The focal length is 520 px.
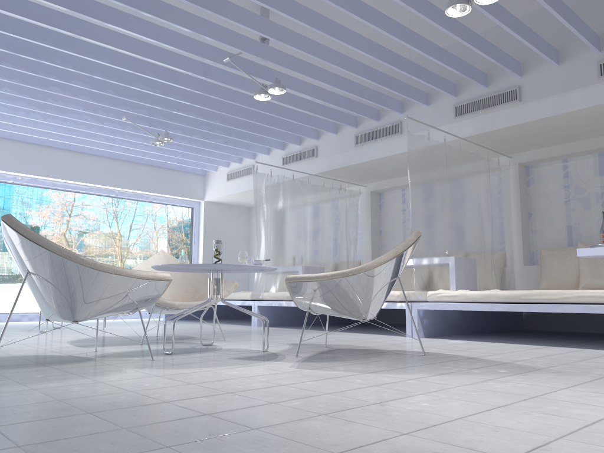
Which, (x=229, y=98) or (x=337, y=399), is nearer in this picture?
(x=337, y=399)

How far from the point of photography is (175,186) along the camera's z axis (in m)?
8.73

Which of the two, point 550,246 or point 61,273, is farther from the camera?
point 550,246

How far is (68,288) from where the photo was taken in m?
2.62

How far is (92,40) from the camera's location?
435 centimetres

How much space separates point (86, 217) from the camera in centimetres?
945

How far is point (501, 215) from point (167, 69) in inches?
152

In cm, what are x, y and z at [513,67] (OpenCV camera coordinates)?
(200, -150, 494)

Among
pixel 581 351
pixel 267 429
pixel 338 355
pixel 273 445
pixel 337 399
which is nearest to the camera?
pixel 273 445

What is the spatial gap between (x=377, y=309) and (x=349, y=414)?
5.50ft

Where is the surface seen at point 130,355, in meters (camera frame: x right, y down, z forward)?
(-1.00, 0.75, 3.04)

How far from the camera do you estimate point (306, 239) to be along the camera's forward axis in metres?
6.73

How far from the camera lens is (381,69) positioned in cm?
633

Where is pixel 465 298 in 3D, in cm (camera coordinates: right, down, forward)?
(130, 58, 418)

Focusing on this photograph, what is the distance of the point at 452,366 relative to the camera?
2621 millimetres

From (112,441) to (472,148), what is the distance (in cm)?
537

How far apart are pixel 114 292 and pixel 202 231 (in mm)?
6410

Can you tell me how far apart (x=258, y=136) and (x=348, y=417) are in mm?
6113

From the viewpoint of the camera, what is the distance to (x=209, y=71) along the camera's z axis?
5.12m

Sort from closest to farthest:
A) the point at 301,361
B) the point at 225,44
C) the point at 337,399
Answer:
the point at 337,399 → the point at 301,361 → the point at 225,44

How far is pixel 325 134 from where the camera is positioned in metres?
6.99

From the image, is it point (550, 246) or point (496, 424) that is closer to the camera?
point (496, 424)

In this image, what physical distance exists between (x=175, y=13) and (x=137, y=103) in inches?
87.0
